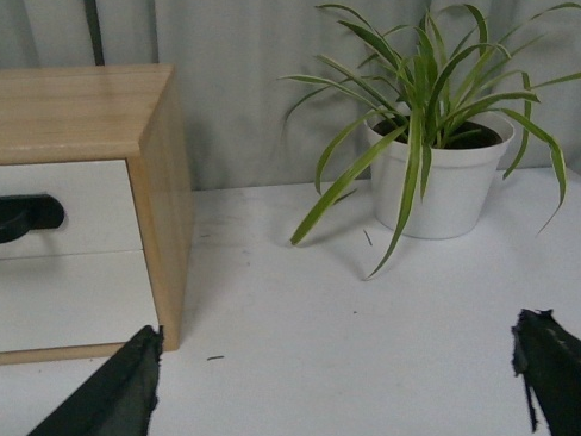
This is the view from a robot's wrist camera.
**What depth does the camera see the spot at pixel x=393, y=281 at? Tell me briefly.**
Roughly 545 mm from the viewpoint.

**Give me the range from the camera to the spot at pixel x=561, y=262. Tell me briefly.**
575 mm.

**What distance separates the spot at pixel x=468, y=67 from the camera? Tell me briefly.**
617 mm from the camera.

